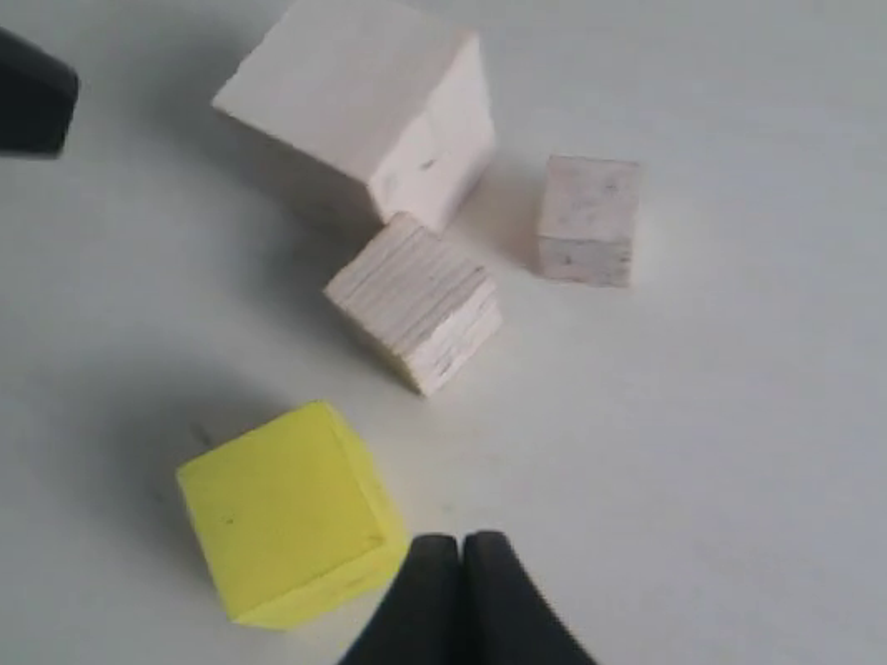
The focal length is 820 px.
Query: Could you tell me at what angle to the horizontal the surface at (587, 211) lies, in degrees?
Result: 2 degrees
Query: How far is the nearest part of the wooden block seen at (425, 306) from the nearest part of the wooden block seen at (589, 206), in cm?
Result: 2.7cm
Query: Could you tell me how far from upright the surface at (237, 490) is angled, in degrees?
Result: 88 degrees
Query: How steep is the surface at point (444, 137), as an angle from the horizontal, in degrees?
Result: 89 degrees
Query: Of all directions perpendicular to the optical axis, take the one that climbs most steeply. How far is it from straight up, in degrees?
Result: 65 degrees
